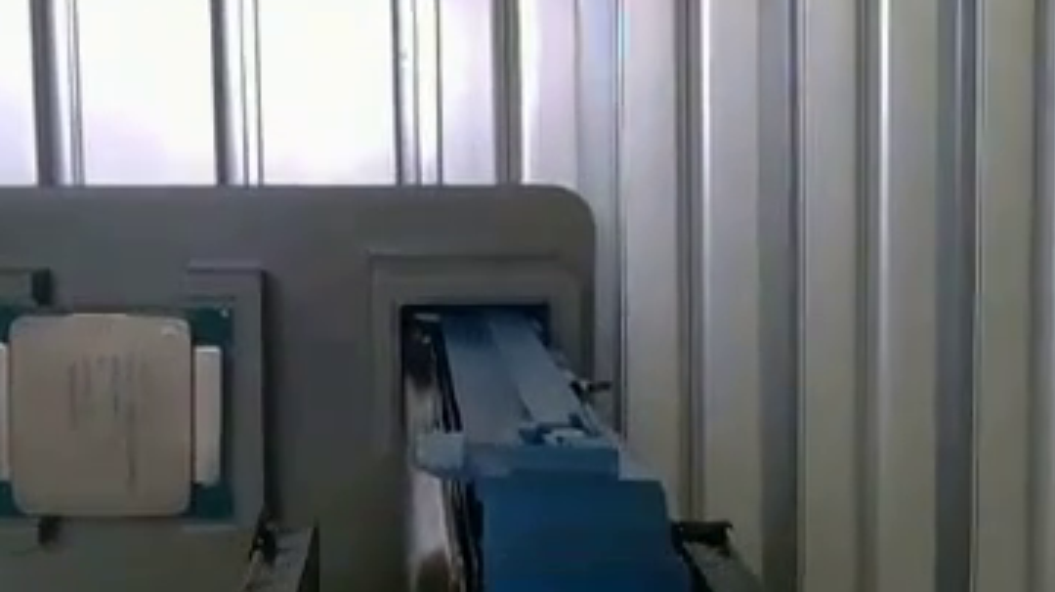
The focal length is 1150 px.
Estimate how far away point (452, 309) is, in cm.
23.3
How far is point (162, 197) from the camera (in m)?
0.246
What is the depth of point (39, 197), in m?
0.246
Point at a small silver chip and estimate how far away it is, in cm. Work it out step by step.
Position in the image: (98, 402)
Edge pixels: (99, 315), (99, 514)
Apparent span = 514 - 315 = 199 px
Real span ≈ 4.2 cm
Depth = focal length * real span / apparent span = 1150 * 4.2 / 199 = 24.3 cm
